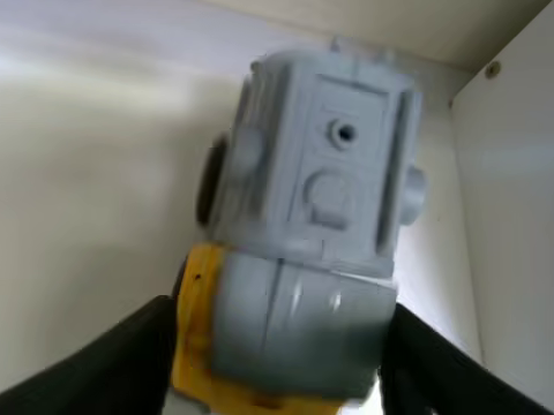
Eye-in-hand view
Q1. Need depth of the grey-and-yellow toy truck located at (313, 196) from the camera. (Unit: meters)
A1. Roughly 0.088 m.

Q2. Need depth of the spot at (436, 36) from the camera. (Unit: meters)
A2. Roughly 0.220 m.

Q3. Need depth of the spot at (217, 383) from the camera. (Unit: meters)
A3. Roughly 0.091 m.

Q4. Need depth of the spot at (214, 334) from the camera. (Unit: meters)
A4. Roughly 0.086 m.

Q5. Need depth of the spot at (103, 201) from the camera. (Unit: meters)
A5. Roughly 0.148 m.

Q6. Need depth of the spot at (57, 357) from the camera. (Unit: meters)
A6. Roughly 0.080 m.

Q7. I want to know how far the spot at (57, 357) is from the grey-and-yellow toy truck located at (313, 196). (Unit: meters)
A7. It's about 0.068 m.

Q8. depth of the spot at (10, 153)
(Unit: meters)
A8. Roughly 0.146 m.

